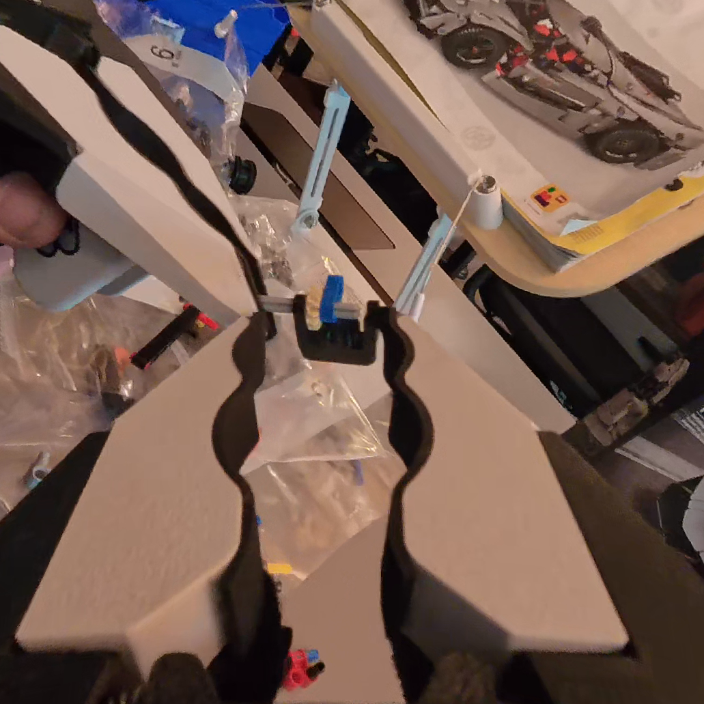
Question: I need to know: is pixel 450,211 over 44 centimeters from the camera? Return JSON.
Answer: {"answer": false}

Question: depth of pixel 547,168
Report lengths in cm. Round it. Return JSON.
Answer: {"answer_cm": 32}

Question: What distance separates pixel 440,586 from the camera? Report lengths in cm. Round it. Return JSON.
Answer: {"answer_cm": 7}

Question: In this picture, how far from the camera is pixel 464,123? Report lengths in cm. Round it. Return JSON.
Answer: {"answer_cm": 34}

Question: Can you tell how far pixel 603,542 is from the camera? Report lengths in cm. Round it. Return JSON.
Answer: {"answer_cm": 7}

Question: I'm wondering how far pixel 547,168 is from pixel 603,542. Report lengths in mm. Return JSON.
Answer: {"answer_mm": 290}

